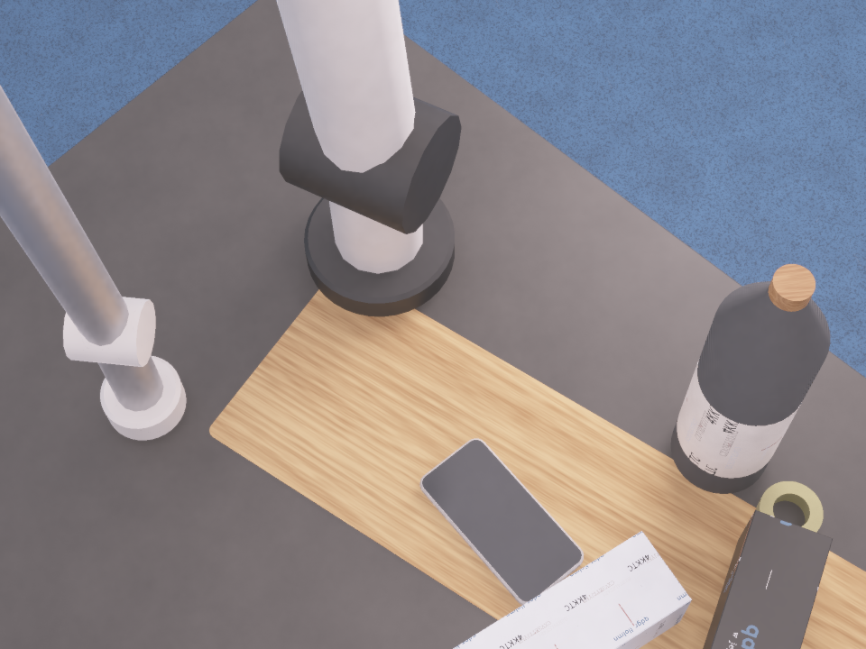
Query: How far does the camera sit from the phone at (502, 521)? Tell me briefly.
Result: About 1.22m.
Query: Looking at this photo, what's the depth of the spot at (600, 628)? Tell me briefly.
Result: The depth is 1.11m.
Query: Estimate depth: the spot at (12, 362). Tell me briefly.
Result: 1.31m from the camera.
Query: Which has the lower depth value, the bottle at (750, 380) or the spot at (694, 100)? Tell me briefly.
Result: It's the bottle at (750, 380).
